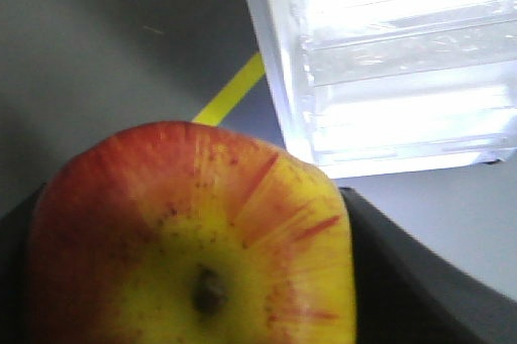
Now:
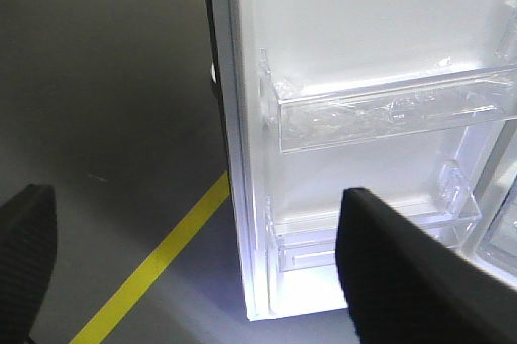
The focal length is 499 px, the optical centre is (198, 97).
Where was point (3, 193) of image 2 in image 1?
[63, 44]
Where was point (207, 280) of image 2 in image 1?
[260, 136]
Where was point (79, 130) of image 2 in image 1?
out of view
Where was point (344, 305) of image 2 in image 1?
[398, 171]
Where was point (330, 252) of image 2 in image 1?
[378, 149]
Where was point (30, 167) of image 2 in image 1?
[86, 18]
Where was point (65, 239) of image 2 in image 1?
[124, 92]
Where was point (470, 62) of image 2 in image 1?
out of view
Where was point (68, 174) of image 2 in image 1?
[122, 25]
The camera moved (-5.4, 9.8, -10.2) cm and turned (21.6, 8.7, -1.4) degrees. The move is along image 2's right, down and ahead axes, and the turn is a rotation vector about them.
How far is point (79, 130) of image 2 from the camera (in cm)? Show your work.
In image 1: out of view, so can't triangulate
Estimated depth ≈ 160.0 cm
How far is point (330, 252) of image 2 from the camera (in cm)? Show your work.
In image 1: (378, 149)
Lens distortion: small
Without the rotation = (378, 149) rotated by (-21.6, -8.7, 1.4) degrees = (308, 354)
Parallax in y = 354 - 252 = 102 px
Pixels from centre = 354 - 97 = 257 px
Depth = (focal length × move down - pixels from centre × move ahead) / parallax = (499 × 9.8 - 257 × (-10.2)) / 102 = (4890.2 - (-2621.4)) / 102 = 7511.6 / 102 = 73.6 cm
